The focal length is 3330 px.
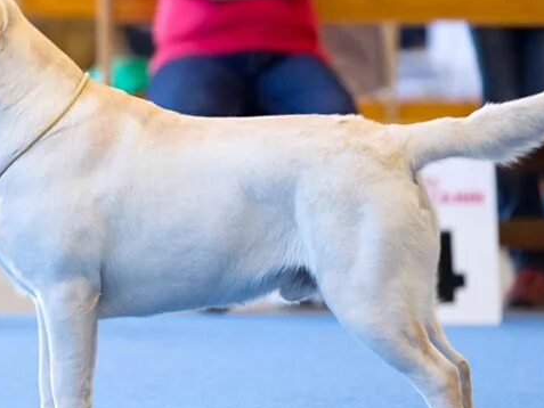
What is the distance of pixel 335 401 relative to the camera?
828 cm

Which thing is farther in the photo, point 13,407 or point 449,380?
point 13,407

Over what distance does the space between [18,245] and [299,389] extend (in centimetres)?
207

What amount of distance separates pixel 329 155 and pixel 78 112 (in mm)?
602

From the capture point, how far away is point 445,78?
21.7 meters

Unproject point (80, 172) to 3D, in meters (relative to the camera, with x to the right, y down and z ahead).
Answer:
(-0.39, -0.06, 6.79)

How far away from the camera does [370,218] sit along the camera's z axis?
6.51 m

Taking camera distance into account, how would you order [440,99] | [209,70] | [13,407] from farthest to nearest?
1. [440,99]
2. [209,70]
3. [13,407]

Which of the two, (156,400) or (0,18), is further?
(156,400)

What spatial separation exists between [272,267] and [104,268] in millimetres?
343

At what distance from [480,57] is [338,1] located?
61 centimetres

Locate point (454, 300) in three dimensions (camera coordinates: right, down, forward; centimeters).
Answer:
(60, 32, 1097)

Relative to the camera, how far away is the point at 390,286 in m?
6.49

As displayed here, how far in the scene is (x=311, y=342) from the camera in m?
10.3

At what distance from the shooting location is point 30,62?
22.9 ft

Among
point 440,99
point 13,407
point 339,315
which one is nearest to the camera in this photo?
point 339,315

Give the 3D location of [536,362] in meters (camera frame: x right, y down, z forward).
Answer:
(0.75, 0.45, 9.45)

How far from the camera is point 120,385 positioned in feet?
28.8

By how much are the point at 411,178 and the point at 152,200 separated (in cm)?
53

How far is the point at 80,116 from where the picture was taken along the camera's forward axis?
6915 mm

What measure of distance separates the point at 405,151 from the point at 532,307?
16.8ft

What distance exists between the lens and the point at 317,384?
8.78 m
